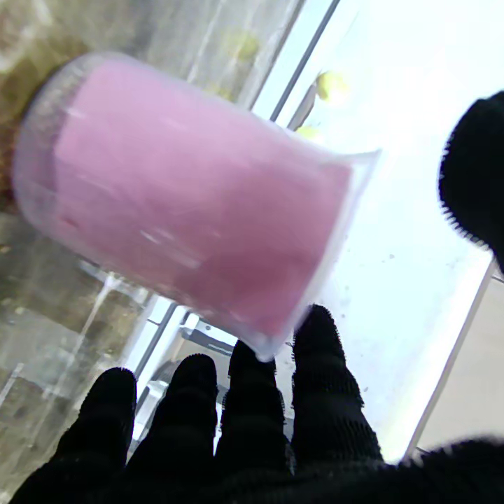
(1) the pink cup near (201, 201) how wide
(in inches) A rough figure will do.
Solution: I'd say 2 in.
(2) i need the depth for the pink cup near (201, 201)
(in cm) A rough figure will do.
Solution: Depth: 9 cm.
